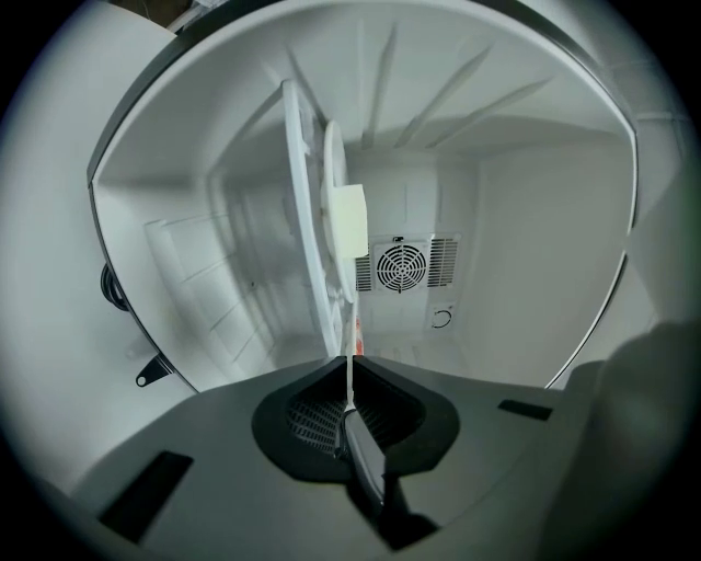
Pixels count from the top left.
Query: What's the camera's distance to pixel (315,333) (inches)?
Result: 13.8in, roughly.
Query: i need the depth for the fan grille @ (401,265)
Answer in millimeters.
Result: It's roughly 256mm from the lens.
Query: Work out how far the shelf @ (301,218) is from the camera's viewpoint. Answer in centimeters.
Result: It's about 8.0cm away.
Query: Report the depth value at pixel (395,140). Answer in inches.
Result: About 5.8in from the camera.
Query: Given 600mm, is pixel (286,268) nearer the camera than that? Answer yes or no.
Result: yes
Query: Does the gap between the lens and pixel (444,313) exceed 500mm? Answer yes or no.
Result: no
